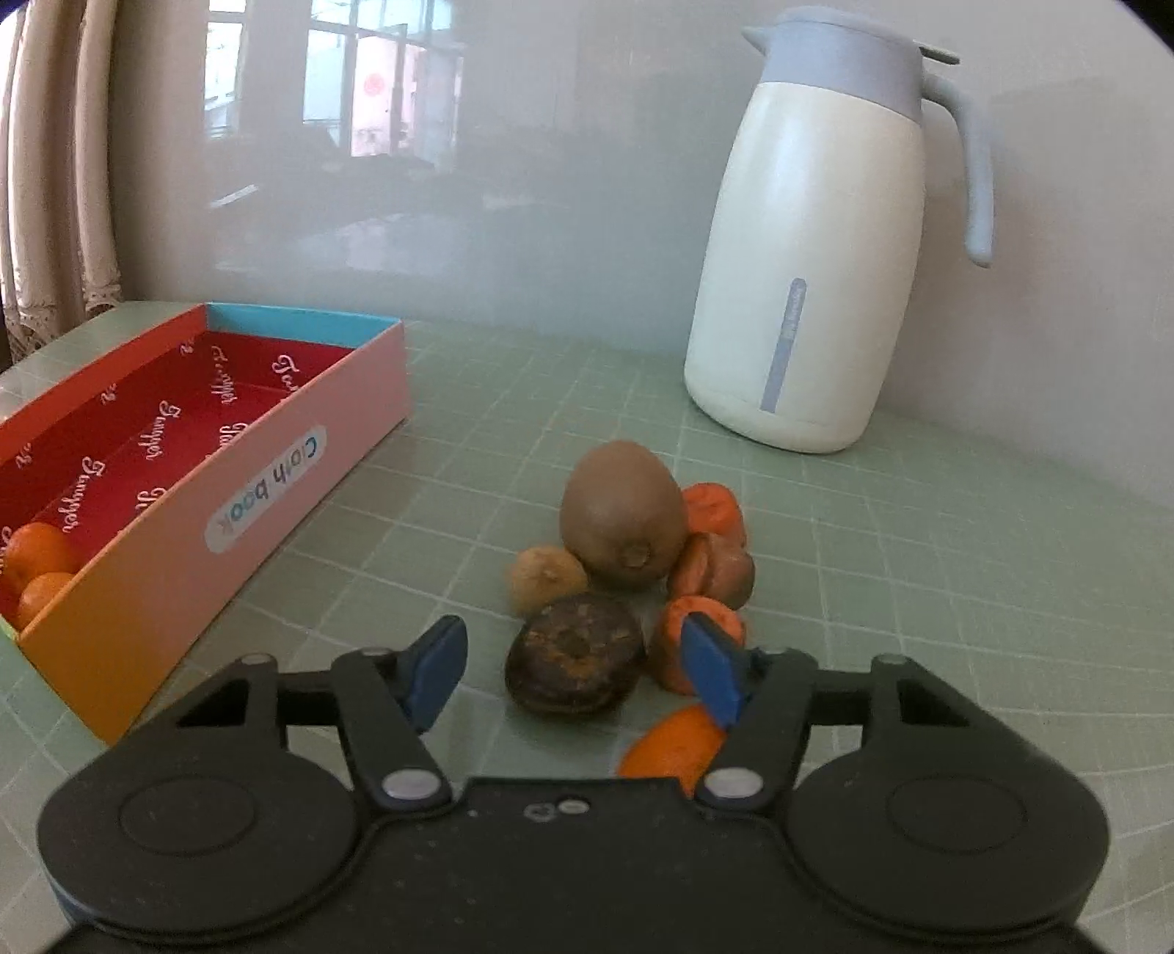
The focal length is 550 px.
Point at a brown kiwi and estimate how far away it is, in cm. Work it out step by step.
Pixel: (621, 518)
Edges: (576, 467), (673, 564)
Size in the image = sqrt((673 - 576)**2 + (564 - 467)**2) = 137 px
Physical size ~ 5.0 cm
Distance = focal length * physical size / size in the image = 550 * 5.0 / 137 = 20.1 cm
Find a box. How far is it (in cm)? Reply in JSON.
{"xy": [177, 455], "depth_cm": 24.5}
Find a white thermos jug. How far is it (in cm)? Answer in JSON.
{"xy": [817, 220], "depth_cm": 23.3}
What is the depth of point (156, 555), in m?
0.135
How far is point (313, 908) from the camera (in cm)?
3.5
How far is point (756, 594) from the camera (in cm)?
21.1
